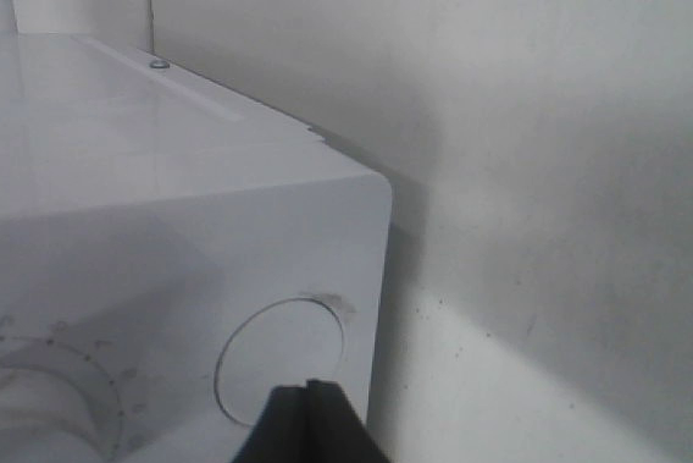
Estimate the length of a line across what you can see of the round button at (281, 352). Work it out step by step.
Physical span: about 3.5 cm
Edges: (214, 391), (342, 318)
Apparent span = sqrt((342 - 214)^2 + (391 - 318)^2) = 147 px
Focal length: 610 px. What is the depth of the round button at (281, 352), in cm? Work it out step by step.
Distance from the camera = focal length * physical span / apparent span = 610 * 3.5 / 147 = 14.5 cm
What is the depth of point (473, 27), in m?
0.14
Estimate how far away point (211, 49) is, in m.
0.27
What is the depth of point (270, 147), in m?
0.15
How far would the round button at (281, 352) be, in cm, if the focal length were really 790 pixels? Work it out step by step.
Distance from the camera = focal length * physical span / apparent span = 790 * 3.5 / 147 = 18.8 cm
